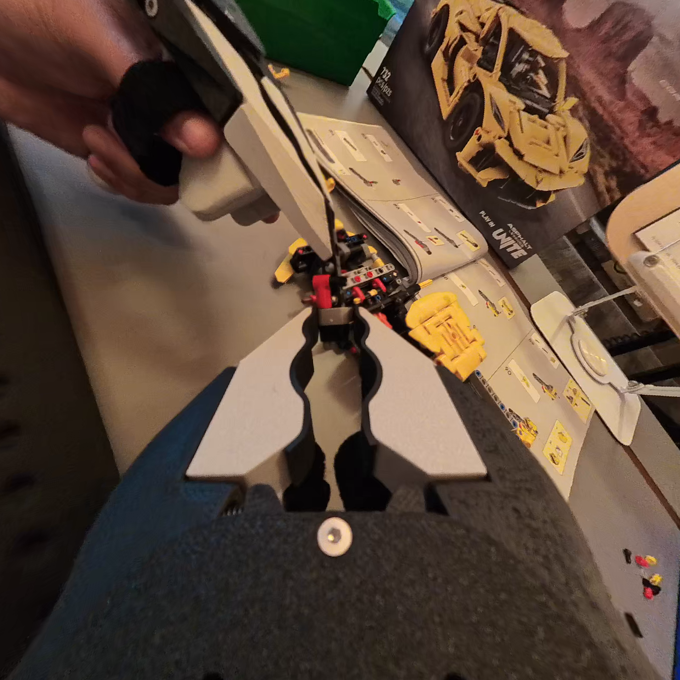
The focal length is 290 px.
Q: Please tell me the depth of the spot at pixel <271, 303> as seen from the camera. Answer in metres. A rough figure will do.
A: 0.22 meters
Q: How much more remote from the camera is the spot at pixel <532, 57> than the spot at pixel <171, 278> in metres? A rough figure will do.
A: 0.15 meters
Q: For this image, determine the depth of the spot at pixel <430, 486>. Answer in metres. A rough figure will do.
A: 0.06 meters
Q: Estimate how far from the lens the spot at pixel <93, 165> is. Answer in metres. A rough figure will do.
A: 0.15 meters
Q: Identify whichever of the spot at pixel <163, 362> and the spot at pixel <213, 522> lies farther from the camera.
A: The spot at pixel <163, 362>
